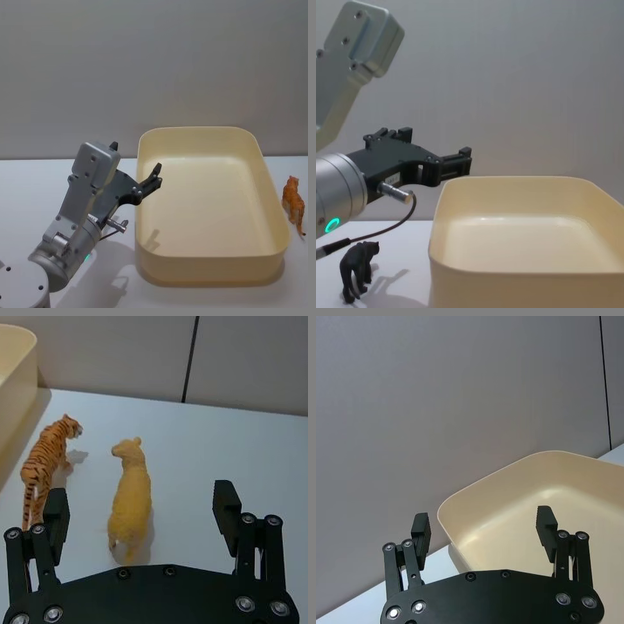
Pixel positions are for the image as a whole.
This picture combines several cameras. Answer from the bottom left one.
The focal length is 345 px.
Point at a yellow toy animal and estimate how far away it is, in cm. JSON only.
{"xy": [130, 504], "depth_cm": 23.5}
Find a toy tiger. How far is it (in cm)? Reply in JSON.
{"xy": [48, 461], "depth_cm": 27.2}
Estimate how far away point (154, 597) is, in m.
0.105
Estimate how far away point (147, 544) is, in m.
0.279
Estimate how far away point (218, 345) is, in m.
0.394
